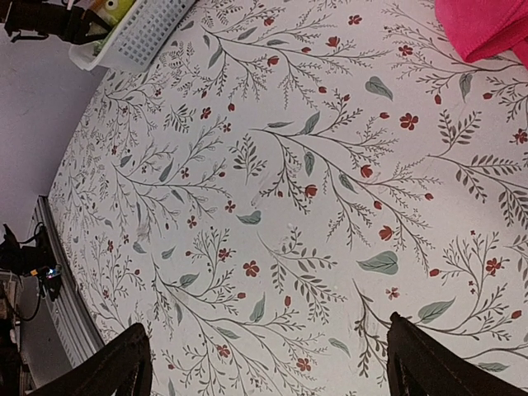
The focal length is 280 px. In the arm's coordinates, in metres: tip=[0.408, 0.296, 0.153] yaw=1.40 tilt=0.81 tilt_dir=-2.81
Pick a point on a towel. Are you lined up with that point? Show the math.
Towel: pixel (483, 28)
Going straight down, the gripper lands at: (348, 294)
Error right in the picture ≈ 0.160 m
Error up in the picture ≈ 0.200 m
Picture right, in the arm's axes = (cos(yaw), sin(yaw)) = (cos(1.40), sin(1.40)) = (0.170, 0.985)
Picture up, in the arm's axes = (-sin(yaw), cos(yaw)) = (-0.985, 0.170)
Move = error right × picture right + error up × picture up = 0.160 × (0.170, 0.985) + 0.200 × (-0.985, 0.170) = (-0.170, 0.192) m
Goal = tip + move = (0.408, 0.296) + (-0.170, 0.192) = (0.238, 0.488) m
Distance to move = √((-0.170)² + 0.192²) = 0.256 m
Lined up (within 0.02 m)? 0.256 ≥ 0.02, so no
